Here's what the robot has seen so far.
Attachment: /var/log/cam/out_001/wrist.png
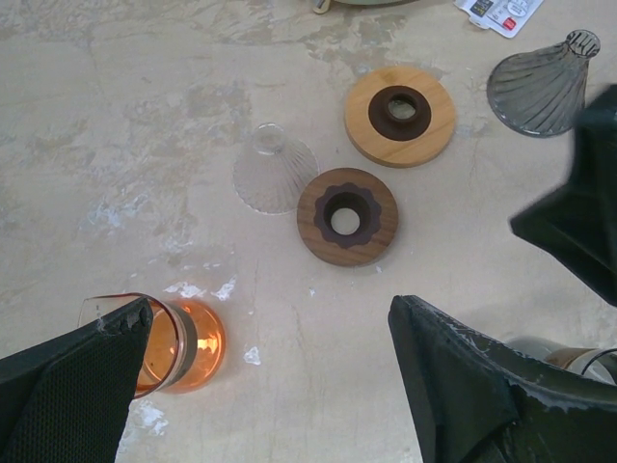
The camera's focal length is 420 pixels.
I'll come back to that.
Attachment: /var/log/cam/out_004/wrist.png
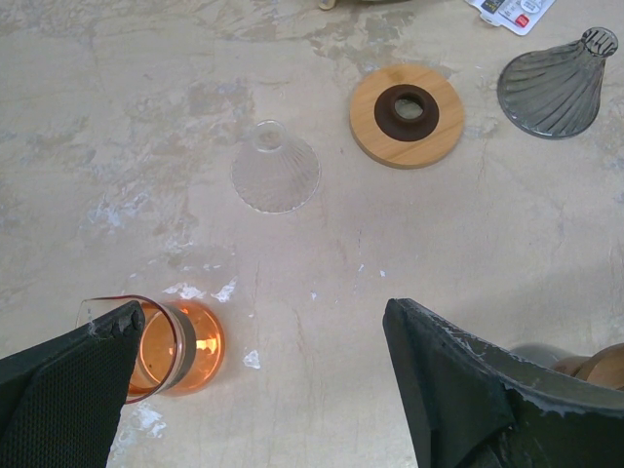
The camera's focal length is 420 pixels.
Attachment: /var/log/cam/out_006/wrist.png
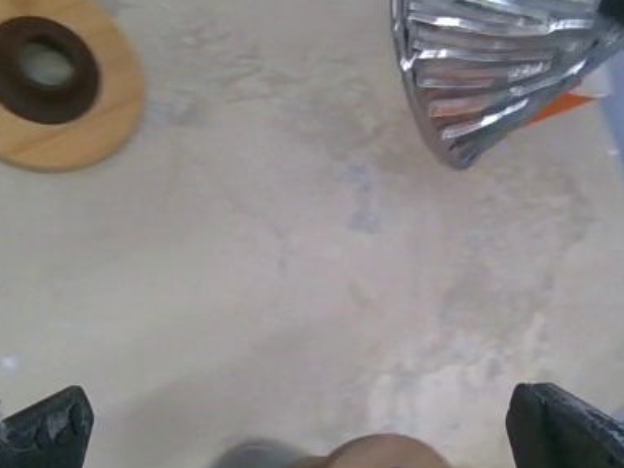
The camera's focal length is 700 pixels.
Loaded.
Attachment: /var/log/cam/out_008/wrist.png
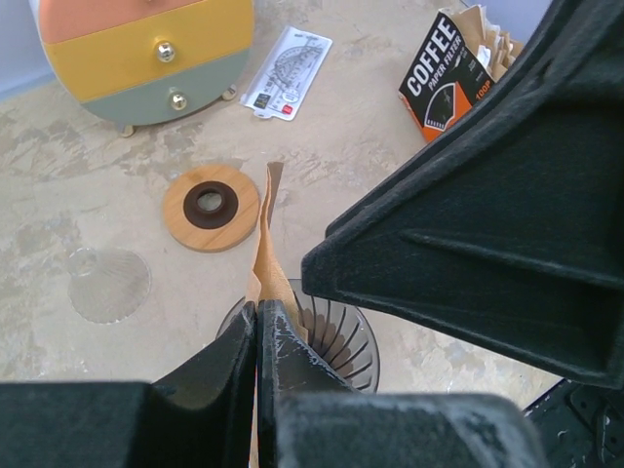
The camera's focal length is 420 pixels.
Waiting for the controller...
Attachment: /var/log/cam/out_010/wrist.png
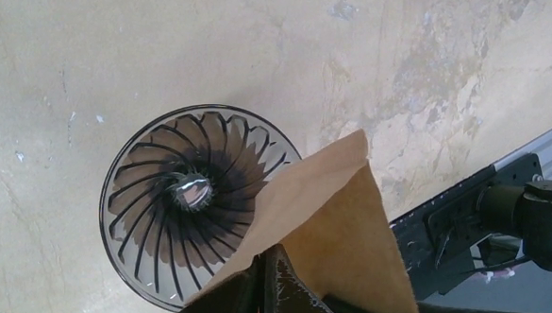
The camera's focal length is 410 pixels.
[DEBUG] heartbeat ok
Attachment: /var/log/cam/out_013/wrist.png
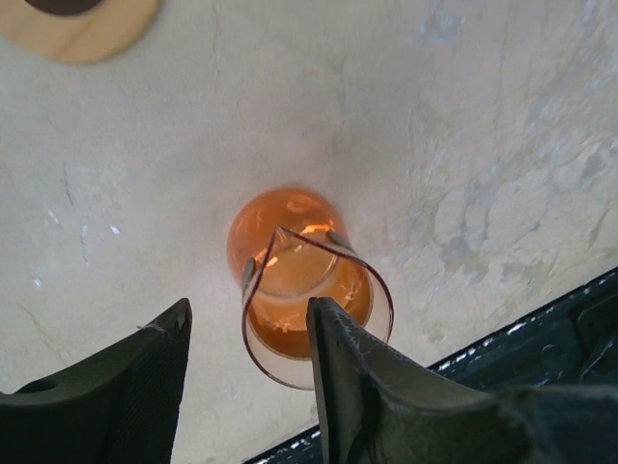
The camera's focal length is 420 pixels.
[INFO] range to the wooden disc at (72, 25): 24.6 cm
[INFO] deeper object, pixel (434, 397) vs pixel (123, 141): pixel (123, 141)
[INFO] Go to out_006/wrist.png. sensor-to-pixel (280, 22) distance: 54.6 cm
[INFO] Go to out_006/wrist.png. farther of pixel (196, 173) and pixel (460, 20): pixel (196, 173)
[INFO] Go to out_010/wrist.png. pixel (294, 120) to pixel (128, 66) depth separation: 5.7 cm
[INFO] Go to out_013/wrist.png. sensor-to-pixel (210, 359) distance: 33.0 cm
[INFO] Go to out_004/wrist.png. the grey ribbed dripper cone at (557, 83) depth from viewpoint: 46.1 cm
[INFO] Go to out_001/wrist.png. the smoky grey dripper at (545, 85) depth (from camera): 44.9 cm
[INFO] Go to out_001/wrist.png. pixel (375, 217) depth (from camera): 40.8 cm
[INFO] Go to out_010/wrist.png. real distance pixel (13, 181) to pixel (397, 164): 39.2 cm
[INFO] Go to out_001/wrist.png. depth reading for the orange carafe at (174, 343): 28.9 cm
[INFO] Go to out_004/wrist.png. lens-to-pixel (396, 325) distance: 14.9 cm
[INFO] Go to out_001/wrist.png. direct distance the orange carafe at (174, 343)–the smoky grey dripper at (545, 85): 45.1 cm
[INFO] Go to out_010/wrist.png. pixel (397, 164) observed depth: 48.1 cm
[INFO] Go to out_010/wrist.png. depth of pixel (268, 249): 13.5 cm
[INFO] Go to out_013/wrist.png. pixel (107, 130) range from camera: 27.5 cm
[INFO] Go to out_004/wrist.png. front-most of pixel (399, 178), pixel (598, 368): pixel (598, 368)
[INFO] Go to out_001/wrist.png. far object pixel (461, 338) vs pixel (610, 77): pixel (610, 77)
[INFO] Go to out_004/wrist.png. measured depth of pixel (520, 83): 46.9 cm
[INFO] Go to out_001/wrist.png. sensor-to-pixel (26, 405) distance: 7.8 cm
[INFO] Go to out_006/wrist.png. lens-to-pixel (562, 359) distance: 62.0 cm
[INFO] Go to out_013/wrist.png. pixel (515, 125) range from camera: 32.3 cm
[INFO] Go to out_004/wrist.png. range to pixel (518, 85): 46.8 cm
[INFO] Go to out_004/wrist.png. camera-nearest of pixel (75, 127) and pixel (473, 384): pixel (473, 384)
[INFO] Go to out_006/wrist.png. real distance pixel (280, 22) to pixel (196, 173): 14.9 cm
